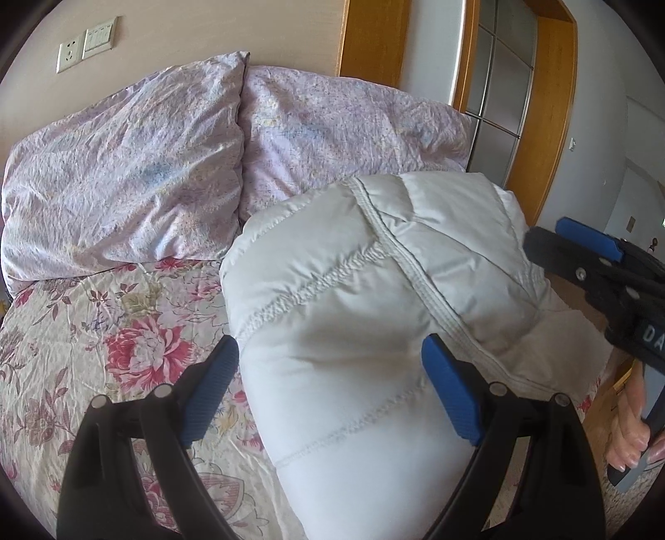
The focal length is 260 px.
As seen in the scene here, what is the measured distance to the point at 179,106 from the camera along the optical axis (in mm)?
296

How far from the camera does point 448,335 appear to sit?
134 mm

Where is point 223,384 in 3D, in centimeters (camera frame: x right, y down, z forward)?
(-4.4, 4.6, 9.0)

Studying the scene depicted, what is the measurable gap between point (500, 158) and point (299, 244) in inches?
61.99

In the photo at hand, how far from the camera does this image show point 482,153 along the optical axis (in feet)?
3.641

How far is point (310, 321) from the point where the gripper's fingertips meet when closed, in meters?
0.022

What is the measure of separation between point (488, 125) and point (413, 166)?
1.032 meters

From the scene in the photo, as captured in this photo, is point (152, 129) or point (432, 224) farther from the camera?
point (152, 129)

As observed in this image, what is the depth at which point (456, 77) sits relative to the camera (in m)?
0.510

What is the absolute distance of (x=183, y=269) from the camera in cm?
35.2

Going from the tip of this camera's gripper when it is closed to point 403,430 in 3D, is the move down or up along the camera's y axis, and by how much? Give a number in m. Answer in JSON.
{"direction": "down", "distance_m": 0.040}

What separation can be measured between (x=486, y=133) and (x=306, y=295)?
1.423 metres

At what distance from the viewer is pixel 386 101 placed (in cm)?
42.1

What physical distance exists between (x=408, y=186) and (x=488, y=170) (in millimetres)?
1412

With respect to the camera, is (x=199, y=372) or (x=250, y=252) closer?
(x=199, y=372)

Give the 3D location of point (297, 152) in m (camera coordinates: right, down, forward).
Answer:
(-0.056, -0.196, 0.385)

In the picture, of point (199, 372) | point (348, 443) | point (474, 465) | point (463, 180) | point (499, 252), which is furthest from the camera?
point (463, 180)

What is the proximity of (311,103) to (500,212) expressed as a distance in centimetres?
37.3

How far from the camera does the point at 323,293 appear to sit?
15.7cm

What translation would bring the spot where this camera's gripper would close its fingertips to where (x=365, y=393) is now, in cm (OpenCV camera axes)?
(1.7, 2.6, -1.4)

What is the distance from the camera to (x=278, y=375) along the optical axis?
0.448ft

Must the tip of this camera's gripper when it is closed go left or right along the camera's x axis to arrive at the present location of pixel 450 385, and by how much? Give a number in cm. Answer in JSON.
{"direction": "right", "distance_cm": 4.5}

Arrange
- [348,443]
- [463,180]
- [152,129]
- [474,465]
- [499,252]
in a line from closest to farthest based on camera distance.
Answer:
[474,465], [348,443], [499,252], [463,180], [152,129]

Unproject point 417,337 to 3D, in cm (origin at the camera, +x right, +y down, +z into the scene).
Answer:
(4.8, 3.7, 13.5)

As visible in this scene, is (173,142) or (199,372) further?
(173,142)

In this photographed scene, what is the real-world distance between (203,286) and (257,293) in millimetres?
203

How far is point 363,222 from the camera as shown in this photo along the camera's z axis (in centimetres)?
18.0
